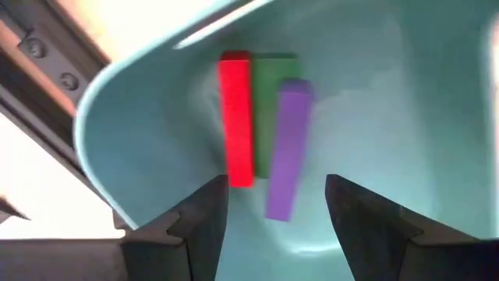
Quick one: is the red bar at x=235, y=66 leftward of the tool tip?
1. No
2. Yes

2.

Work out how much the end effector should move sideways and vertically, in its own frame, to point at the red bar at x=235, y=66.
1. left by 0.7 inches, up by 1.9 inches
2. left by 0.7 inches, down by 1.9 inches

1.

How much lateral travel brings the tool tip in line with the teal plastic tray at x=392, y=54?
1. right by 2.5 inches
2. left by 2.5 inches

1.

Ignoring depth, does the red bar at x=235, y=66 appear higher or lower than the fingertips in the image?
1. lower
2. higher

2.

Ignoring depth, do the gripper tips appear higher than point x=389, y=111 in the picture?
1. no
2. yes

1.

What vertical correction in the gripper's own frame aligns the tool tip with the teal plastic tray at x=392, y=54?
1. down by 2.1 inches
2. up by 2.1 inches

2.

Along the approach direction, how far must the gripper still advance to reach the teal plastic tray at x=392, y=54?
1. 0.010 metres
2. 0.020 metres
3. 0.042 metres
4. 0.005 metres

3.

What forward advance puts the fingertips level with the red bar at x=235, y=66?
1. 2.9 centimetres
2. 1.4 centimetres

1.

